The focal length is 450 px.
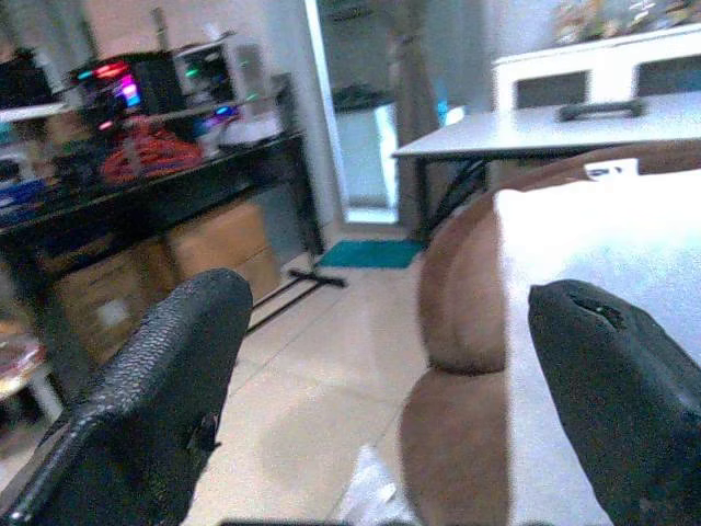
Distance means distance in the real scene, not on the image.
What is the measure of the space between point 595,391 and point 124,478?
0.076 m

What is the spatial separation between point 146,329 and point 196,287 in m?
0.017

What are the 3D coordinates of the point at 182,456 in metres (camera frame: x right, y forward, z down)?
(-0.027, 0.068, 0.030)

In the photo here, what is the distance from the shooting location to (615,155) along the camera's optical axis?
848 millimetres

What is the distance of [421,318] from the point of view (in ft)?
2.749

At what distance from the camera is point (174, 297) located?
81mm

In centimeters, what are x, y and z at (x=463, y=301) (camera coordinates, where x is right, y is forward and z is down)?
(19.0, 79.3, 7.0)

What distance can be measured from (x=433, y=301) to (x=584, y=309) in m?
0.738

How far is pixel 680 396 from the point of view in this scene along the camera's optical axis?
0.202ft

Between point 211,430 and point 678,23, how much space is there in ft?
6.229

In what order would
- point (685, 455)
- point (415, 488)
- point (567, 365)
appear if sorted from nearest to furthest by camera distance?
point (685, 455) → point (567, 365) → point (415, 488)

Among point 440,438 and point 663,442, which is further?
point 440,438

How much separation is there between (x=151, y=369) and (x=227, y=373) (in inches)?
0.98

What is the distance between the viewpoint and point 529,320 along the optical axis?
0.364 ft

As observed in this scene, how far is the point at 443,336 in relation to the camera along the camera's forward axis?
81.2 cm

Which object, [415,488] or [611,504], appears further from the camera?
[415,488]

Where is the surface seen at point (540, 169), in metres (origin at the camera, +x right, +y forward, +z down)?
(0.367, 0.890, -0.187)

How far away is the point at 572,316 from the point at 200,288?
0.071 m

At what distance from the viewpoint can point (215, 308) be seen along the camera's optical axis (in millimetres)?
81

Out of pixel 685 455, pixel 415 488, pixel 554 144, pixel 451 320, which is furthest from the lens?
pixel 554 144

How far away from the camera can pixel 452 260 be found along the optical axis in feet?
2.648

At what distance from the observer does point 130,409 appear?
6.0cm

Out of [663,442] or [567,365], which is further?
[567,365]
